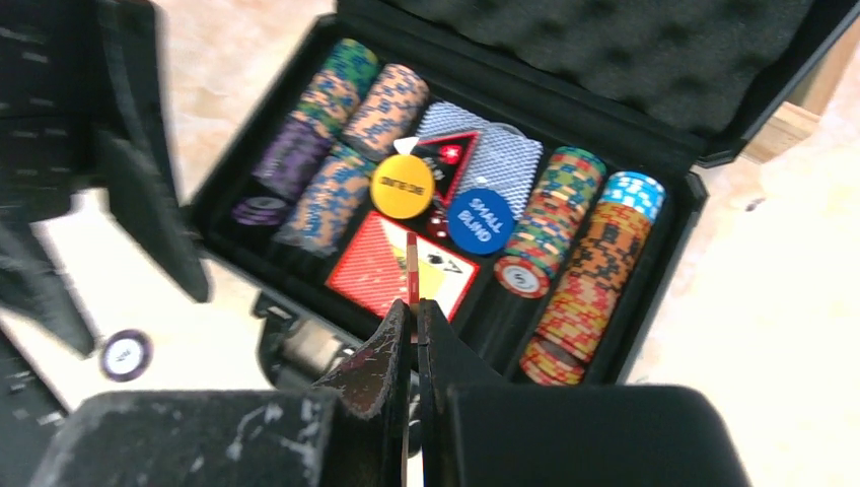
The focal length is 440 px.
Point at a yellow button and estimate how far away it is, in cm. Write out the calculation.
Pixel: (402, 183)
Endpoints: (398, 219), (406, 155)
Size in the image = √((406 - 398)² + (219 - 155)²) = 64 px
Physical size ≈ 4.7 cm
Depth = focal length · physical size / size in the image = 440 · 4.7 / 64 = 32.3 cm
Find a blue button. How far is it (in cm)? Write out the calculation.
Pixel: (479, 210)
Endpoints: (480, 188), (480, 254)
Size in the image = 254 - 188 = 66 px
Physical size ≈ 4.8 cm
Depth = focal length · physical size / size in the image = 440 · 4.8 / 66 = 32.0 cm
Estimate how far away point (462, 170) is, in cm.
32.1
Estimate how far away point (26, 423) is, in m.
0.330
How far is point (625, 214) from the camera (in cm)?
30.0
